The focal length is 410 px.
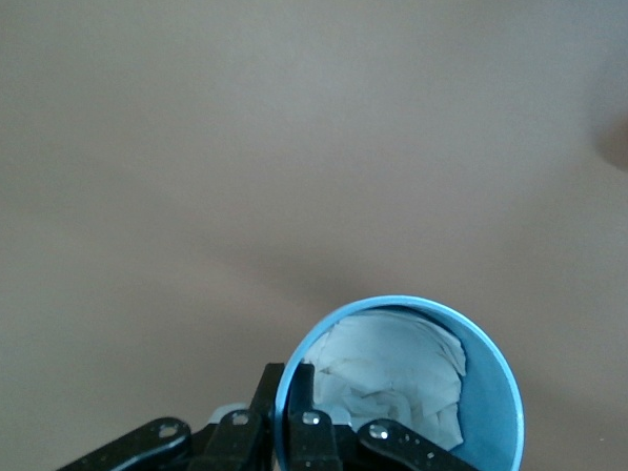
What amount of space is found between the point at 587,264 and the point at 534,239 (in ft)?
0.19

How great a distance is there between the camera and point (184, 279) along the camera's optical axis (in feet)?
1.41

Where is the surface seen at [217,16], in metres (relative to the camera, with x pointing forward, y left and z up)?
(0.384, 0.092, 0.209)

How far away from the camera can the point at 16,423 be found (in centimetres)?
47.3

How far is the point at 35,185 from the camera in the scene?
0.42m

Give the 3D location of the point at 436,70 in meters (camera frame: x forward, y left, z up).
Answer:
(0.381, -0.115, 0.155)

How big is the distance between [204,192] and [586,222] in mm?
379

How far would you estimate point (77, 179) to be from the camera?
1.375 feet

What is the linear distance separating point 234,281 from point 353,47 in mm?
260

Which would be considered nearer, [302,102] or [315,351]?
[315,351]

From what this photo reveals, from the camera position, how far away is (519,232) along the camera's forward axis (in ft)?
1.32

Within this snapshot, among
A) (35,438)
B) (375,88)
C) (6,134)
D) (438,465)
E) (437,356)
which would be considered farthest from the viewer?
(35,438)

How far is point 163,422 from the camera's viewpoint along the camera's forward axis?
0.11 meters

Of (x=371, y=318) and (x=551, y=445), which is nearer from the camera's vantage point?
(x=371, y=318)

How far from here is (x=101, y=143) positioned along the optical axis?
411 mm

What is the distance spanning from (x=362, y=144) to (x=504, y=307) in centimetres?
22.0

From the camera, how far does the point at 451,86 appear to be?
38.2 cm

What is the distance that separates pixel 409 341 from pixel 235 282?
0.28m

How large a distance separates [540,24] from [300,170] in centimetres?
25.7

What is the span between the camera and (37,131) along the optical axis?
1.356 feet

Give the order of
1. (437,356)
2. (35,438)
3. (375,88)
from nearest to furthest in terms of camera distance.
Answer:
(437,356), (375,88), (35,438)

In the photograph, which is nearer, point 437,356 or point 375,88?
point 437,356

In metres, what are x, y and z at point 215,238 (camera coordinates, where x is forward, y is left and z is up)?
(0.421, 0.102, -0.003)
